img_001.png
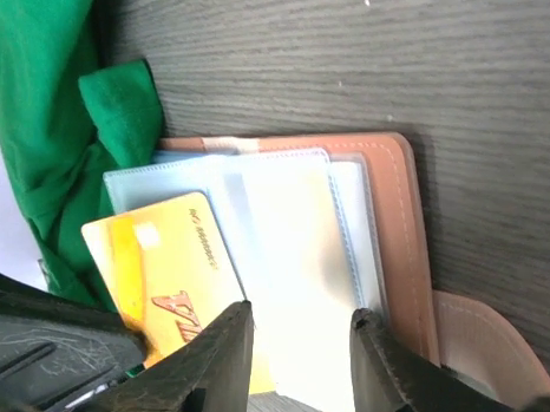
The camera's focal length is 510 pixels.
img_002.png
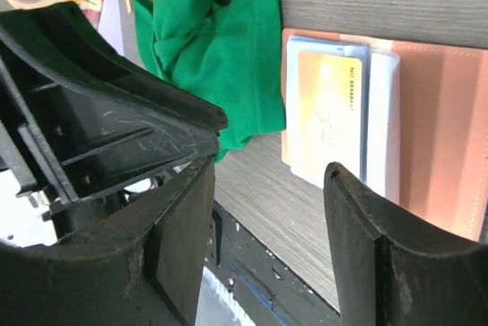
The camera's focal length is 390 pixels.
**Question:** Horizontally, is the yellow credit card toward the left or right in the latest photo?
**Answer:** right

